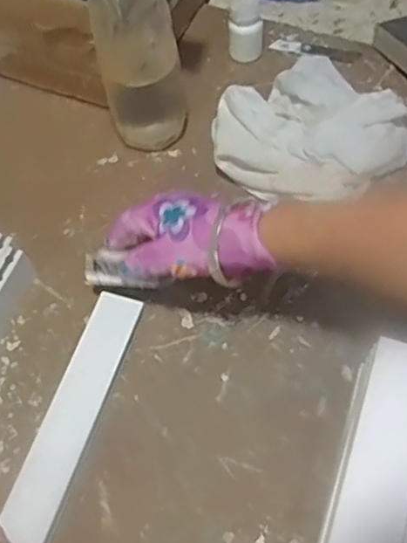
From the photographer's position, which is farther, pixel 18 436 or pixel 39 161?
pixel 39 161

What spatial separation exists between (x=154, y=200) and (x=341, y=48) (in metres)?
0.353

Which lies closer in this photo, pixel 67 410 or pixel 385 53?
pixel 67 410

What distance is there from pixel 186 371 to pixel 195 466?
80mm

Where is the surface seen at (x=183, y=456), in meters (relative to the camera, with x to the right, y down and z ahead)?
(-0.016, 0.148, 0.445)

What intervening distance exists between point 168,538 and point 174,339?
16.3 centimetres

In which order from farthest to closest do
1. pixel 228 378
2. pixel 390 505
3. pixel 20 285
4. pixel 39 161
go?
pixel 39 161, pixel 20 285, pixel 228 378, pixel 390 505

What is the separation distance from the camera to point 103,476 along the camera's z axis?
44.0 centimetres

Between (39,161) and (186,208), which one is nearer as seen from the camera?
(186,208)

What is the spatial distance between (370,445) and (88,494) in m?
0.224

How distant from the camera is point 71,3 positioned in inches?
21.41

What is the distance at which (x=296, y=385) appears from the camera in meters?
0.464

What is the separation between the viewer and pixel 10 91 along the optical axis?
0.646 metres

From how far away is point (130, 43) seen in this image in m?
0.493

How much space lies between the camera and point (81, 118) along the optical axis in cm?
62.5

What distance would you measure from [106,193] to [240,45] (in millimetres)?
228

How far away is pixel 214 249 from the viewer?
0.405m

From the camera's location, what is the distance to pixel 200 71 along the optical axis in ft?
2.171

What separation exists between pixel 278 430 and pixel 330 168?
254mm

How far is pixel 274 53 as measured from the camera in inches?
26.04

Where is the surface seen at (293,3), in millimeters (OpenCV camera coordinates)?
(114, -336, 734)

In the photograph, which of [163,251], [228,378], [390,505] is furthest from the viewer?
[228,378]

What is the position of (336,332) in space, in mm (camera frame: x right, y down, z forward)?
(117, 53, 487)
